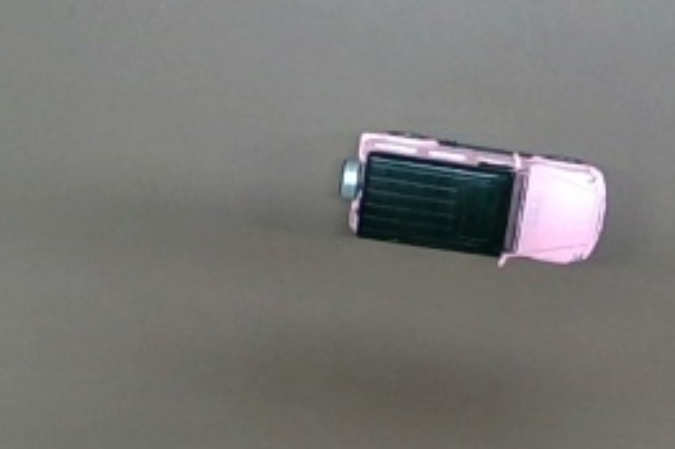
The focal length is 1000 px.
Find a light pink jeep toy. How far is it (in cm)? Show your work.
Location: (419, 191)
Opposite edges: (343, 181), (601, 221)
Apparent size = √((601 − 343)² + (221 − 181)²) = 261 px
True size ≈ 12.9 cm
Depth = focal length × true size / apparent size = 1000 × 12.9 / 261 = 49.4 cm
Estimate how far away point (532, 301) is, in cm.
52.1
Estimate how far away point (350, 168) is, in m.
0.485
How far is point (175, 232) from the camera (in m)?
0.518
